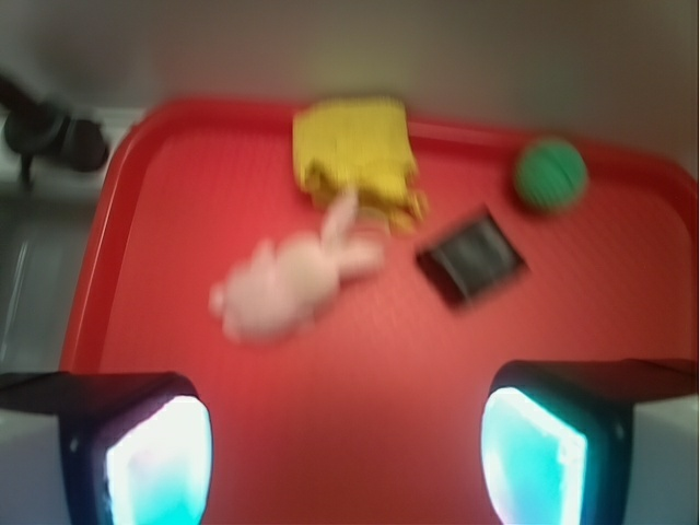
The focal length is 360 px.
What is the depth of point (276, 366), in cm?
21.3
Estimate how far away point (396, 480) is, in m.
0.199
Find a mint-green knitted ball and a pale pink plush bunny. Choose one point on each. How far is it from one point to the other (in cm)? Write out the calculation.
Mint-green knitted ball: pixel (550, 172), depth ≈ 20.4 cm
Pale pink plush bunny: pixel (270, 294), depth ≈ 19.1 cm
Offset in the image plane ≈ 17.4 cm
Depth offset = 20.4 − 19.1 = 1.3 cm
Distance = √(offset in the image plane² + depth offset²) = √(17.4² + 1.3²) = 17.4 cm
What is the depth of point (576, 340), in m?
0.211
